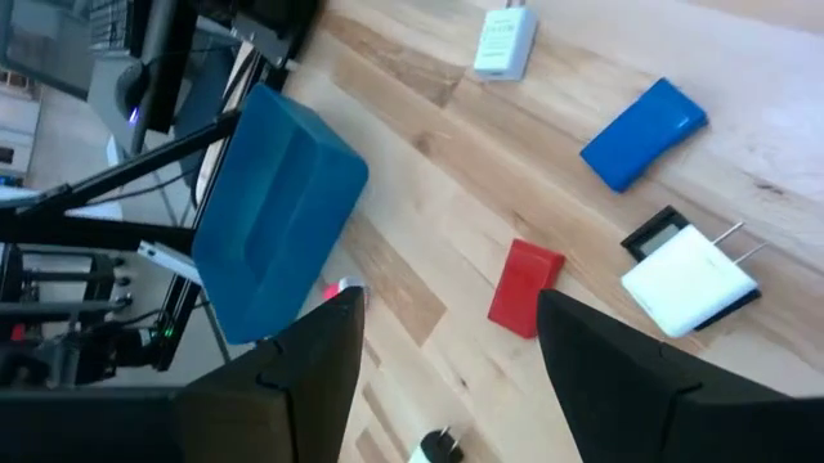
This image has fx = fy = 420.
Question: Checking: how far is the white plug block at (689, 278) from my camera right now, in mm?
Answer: 202 mm.

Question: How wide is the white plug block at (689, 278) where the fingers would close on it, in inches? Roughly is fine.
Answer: 2 in.

